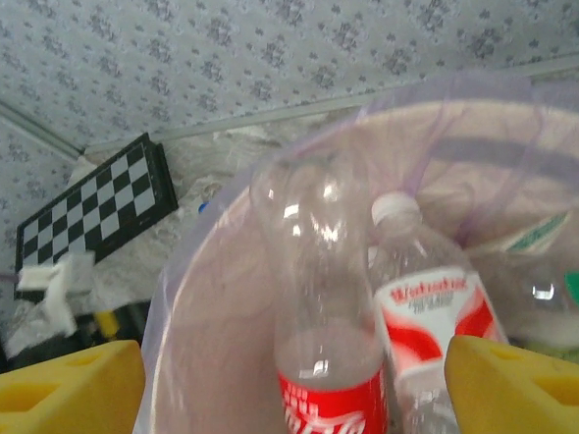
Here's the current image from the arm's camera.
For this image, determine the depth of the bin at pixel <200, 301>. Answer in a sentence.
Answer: Looking through the camera, the bin at pixel <200, 301> is about 22.5 cm away.
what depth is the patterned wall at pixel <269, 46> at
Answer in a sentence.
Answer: The patterned wall at pixel <269, 46> is at a depth of 56.7 cm.
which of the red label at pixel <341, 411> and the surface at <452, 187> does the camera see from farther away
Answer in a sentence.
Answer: Ranking the red label at pixel <341, 411> and the surface at <452, 187> by depth, the farther comes out as the surface at <452, 187>.
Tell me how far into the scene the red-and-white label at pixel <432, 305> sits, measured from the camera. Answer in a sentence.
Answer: Along the camera's viewing axis, the red-and-white label at pixel <432, 305> is 19.7 cm out.
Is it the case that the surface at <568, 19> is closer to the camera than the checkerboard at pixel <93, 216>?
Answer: Yes
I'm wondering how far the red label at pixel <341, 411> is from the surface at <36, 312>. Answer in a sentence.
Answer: The direct distance between the surface at <36, 312> and the red label at pixel <341, 411> works out to 73.7 cm.
